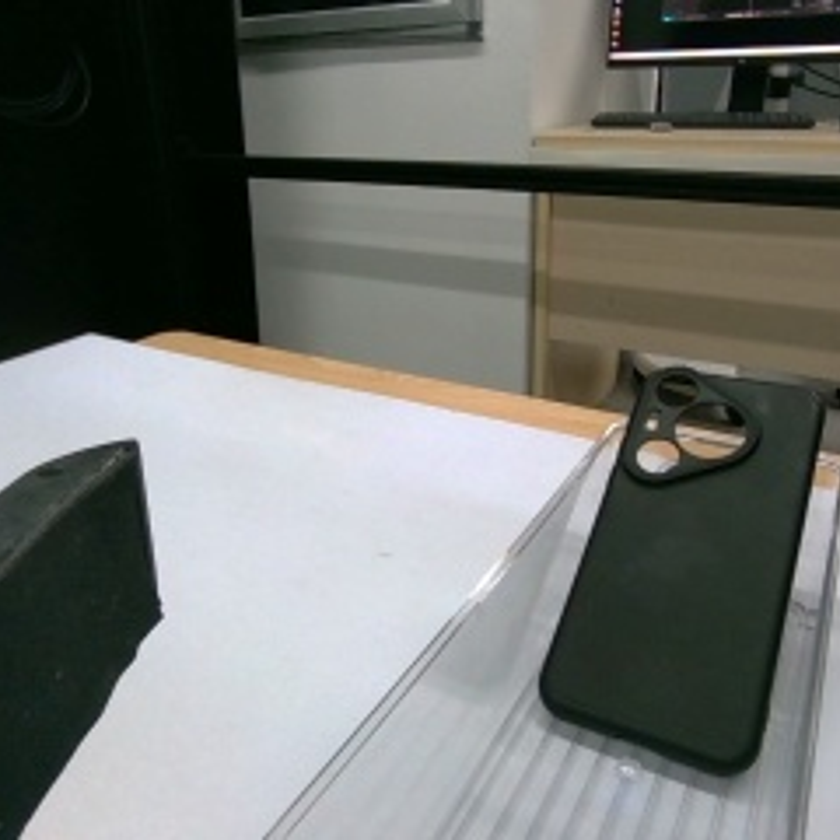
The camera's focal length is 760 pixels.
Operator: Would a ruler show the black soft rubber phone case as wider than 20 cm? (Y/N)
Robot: N
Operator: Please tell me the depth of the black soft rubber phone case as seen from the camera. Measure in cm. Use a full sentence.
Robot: The camera is separated from the black soft rubber phone case by 27.0 cm.
